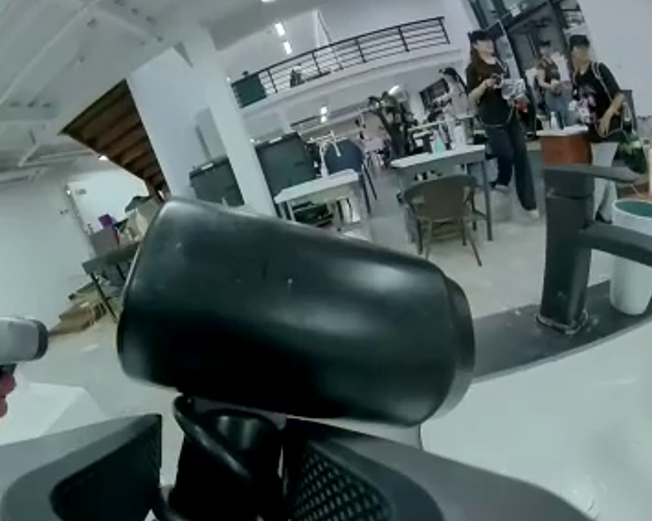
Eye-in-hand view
1. Please tell me the depth of the hair dryer located at (289, 312) as seen from the camera. (Unit: cm) No need to be exact. Spell it out.
eight centimetres
2. Tell me how far into the scene the point at (204, 406) sits, measured from the camera. (Unit: cm) No need to be exact. Spell it out.
eight centimetres
3. Can you tell how far the point at (127, 399) is from the camera? (Unit: cm) No need to be exact. Spell it out.
one hundred thirty-five centimetres
4. Pick the nearer of the point at (44, 376) and the point at (32, 162).
the point at (44, 376)
5. I want the one farther from the camera, the point at (232, 327) or the point at (50, 189).
the point at (50, 189)
6. For this image, determine the depth of the point at (480, 202). (Unit: cm) No need to be exact. Spell it out.
two hundred sixty-five centimetres
